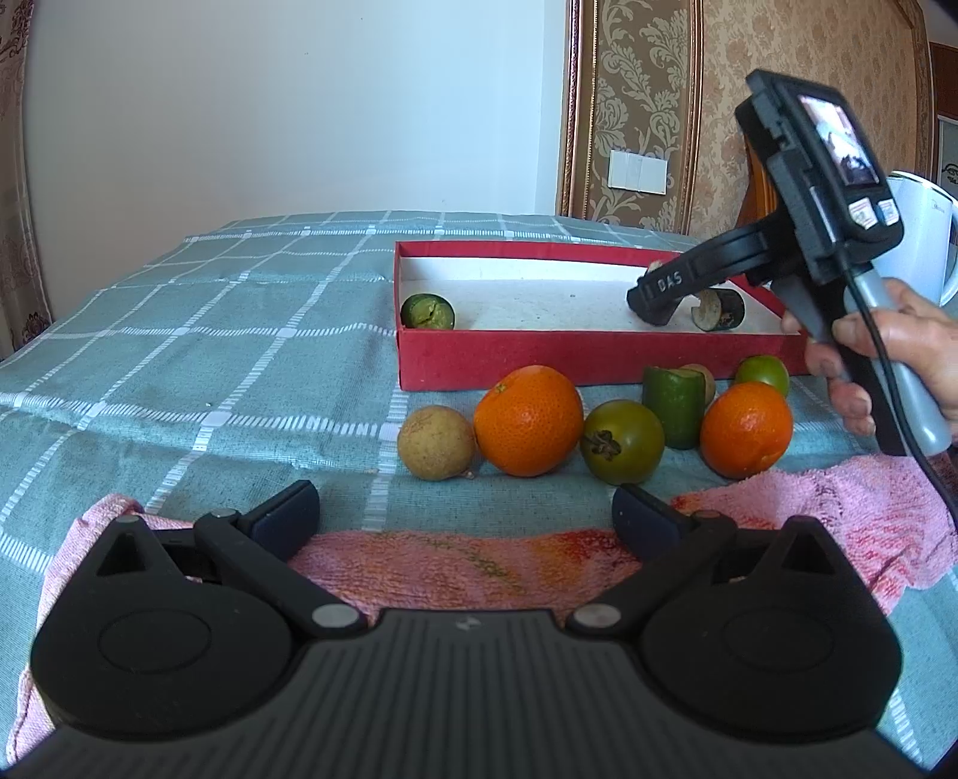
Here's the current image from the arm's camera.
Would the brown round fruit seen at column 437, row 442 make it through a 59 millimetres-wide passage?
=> yes
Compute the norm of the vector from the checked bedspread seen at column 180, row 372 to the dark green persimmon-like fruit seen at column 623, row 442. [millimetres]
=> 242 millimetres
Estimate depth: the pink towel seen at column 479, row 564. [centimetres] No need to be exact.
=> 12 centimetres
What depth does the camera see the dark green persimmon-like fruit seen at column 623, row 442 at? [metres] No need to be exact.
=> 0.16 metres
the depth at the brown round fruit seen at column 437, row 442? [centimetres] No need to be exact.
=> 16 centimetres
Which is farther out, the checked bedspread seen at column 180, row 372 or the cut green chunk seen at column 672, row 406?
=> the checked bedspread
